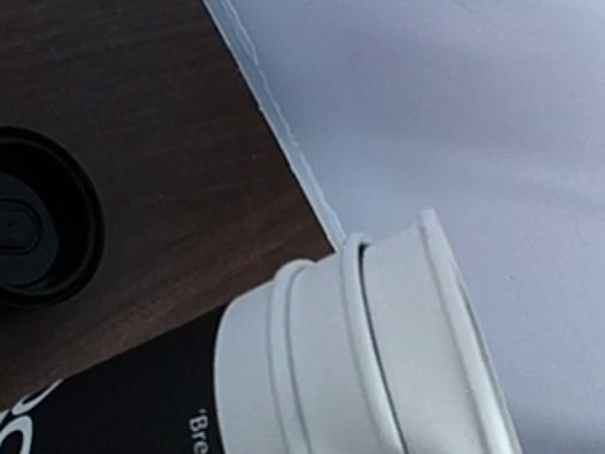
Input: From the camera's viewpoint, is pixel (87, 401) closer in than pixel (169, 156)? Write 1 for yes and 0 for no.
Output: 1
Input: Quick one: pixel (435, 73) or pixel (25, 428), which is farther out from the camera? Reply in plain English.
Output: Pixel (435, 73), it's more distant.
Input: Need depth of pixel (563, 314) from the camera. Reply in plain English.
Output: Somewhere near 439mm.
Input: What is the distance between the camera and pixel (336, 336)? Reply in plain English.
Output: It's 109mm away.
